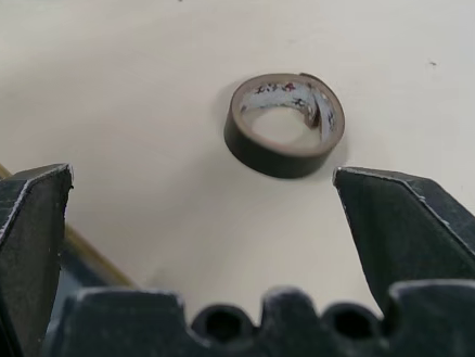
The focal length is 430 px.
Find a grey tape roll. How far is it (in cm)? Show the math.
Location: (303, 92)
Endpoints: (226, 125), (344, 125)
Apparent size = 344 - 226 = 118 px
True size ≈ 5.2 cm
Depth = focal length * true size / apparent size = 430 * 5.2 / 118 = 18.9 cm
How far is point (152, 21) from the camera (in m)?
0.240
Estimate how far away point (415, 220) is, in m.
0.072
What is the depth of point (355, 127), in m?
0.203
